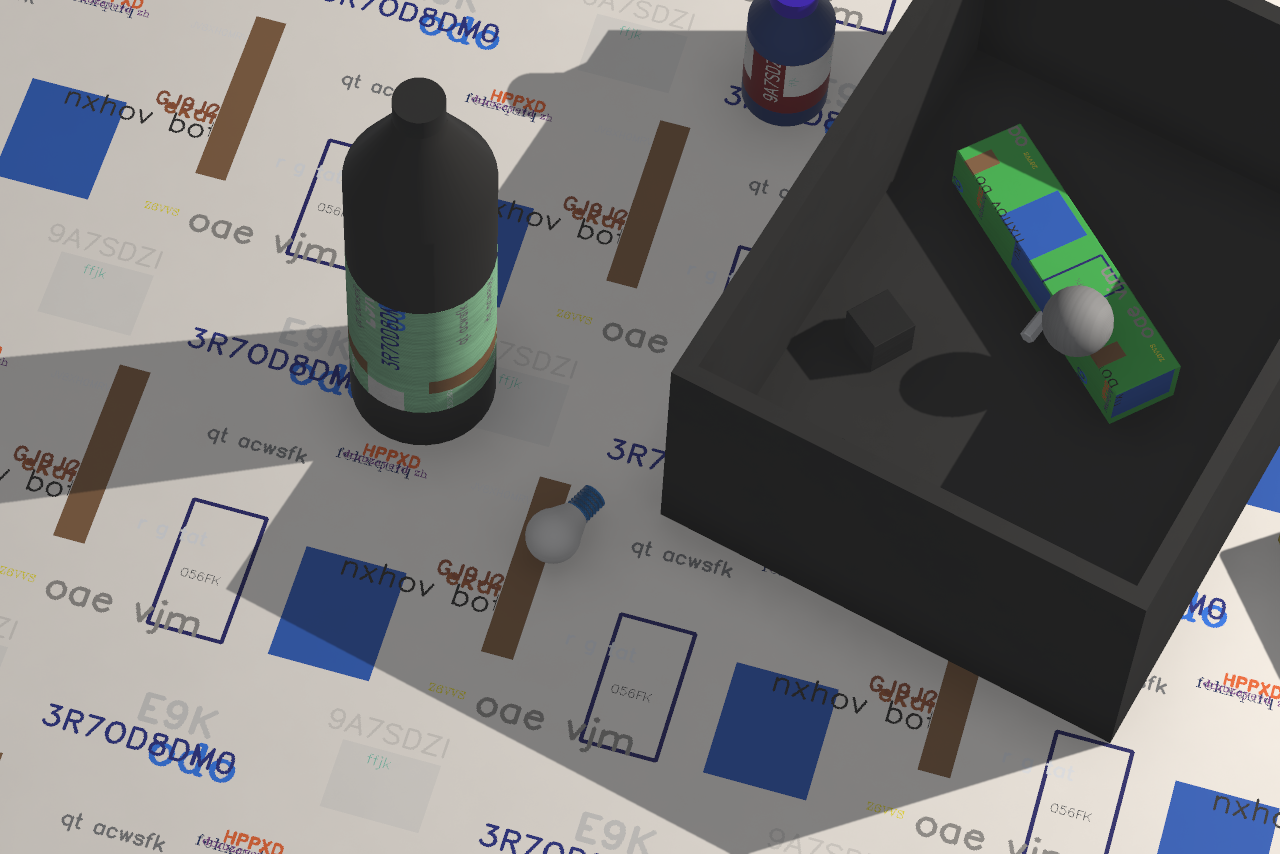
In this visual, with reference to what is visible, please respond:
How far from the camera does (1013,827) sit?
2773 mm

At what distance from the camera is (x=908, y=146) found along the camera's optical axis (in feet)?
9.763

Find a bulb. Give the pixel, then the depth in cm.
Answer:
(562, 526), 282.3 cm

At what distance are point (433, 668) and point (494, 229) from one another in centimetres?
26.9

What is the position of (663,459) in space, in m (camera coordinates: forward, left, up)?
(2.884, -0.014, -0.019)

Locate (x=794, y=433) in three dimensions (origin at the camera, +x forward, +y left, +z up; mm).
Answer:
(2701, -87, -4)

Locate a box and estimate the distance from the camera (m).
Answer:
(1060,261), 2.914 m

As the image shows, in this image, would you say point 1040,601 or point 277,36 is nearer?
point 1040,601

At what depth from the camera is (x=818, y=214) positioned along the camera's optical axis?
9.274ft

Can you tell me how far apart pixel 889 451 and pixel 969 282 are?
13.0 centimetres

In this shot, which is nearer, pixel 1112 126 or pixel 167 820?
pixel 167 820

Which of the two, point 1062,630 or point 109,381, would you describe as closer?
point 1062,630

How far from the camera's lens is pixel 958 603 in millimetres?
2760

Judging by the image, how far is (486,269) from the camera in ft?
9.012

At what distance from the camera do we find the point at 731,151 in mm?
2992

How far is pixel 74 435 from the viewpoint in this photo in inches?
113.35

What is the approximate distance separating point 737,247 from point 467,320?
0.249m

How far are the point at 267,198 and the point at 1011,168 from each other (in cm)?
45.7

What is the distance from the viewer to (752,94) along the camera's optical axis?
9.805 feet
